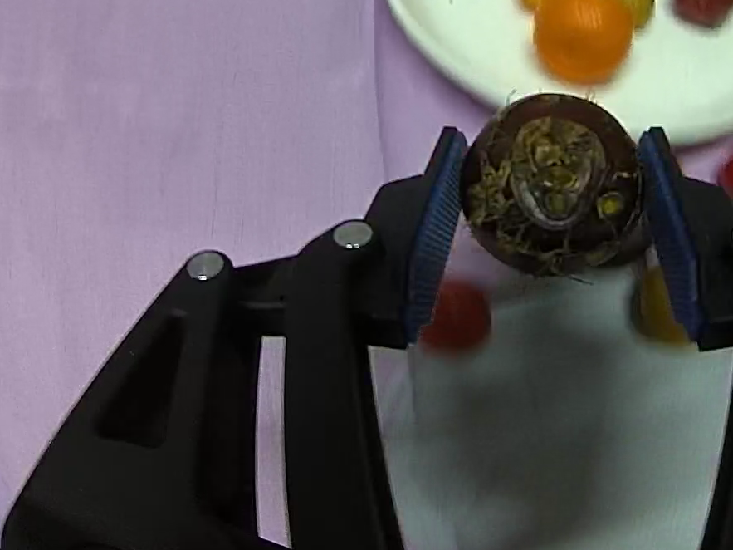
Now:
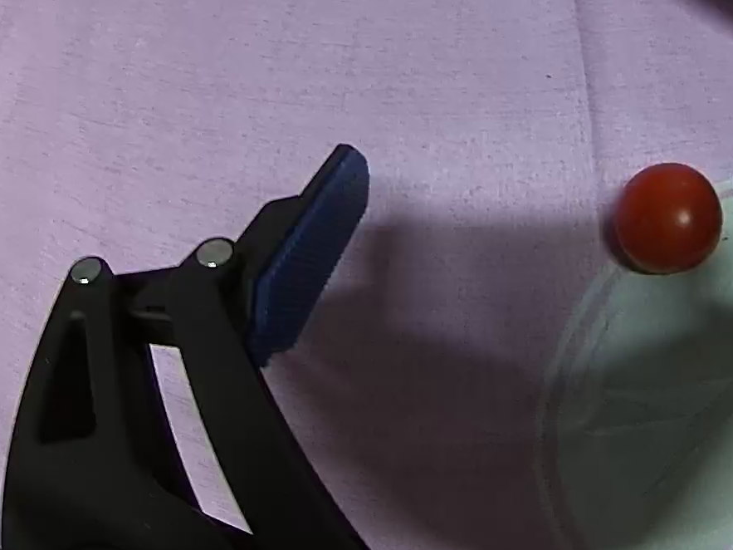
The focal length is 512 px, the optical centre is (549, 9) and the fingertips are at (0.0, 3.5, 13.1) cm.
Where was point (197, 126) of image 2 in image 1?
[111, 249]
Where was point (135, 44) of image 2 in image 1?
[60, 181]
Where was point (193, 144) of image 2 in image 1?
[111, 263]
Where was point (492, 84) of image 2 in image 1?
[317, 210]
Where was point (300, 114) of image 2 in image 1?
[181, 242]
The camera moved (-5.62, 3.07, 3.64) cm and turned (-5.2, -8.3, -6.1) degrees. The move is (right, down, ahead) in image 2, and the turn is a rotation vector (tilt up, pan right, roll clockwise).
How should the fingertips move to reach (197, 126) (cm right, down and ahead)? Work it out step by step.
In image 1: (111, 249)
Lens distortion: too large to triangulate
Estimated depth ≈ 13.5 cm
Right of the camera ≈ -11.5 cm
Down from the camera ≈ 3.8 cm
Offset = (right, down, depth) − fingertips = (-11.5, 3.8, 13.5) − (0.0, 3.5, 13.1) = (-11.5, 0.3, 0.4) cm
Between the fingers? no
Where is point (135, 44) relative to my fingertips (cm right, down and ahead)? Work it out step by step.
In image 1: (60, 181)
Lens distortion: too large to triangulate
Estimated depth ≈ 14.8 cm
Right of the camera ≈ -15.9 cm
Down from the camera ≈ 1.3 cm
Offset = (right, down, depth) − fingertips = (-15.9, 1.3, 14.8) − (0.0, 3.5, 13.1) = (-15.9, -2.2, 1.7) cm
Between the fingers? no
